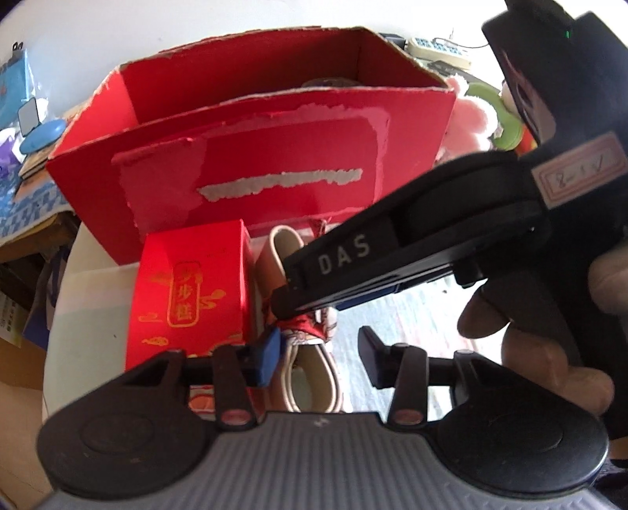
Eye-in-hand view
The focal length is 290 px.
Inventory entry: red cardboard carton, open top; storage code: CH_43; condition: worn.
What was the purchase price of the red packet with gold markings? The photo cannot show its price.
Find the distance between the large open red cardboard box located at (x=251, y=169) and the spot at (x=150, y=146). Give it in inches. 2.8 inches
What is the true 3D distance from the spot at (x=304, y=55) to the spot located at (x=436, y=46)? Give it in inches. 17.7 inches
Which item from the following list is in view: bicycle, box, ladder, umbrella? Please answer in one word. Box
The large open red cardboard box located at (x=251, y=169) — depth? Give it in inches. 7.5 inches
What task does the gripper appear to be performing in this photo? Grasping a small tied item
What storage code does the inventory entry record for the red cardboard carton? The recorded storage code is CH_43.
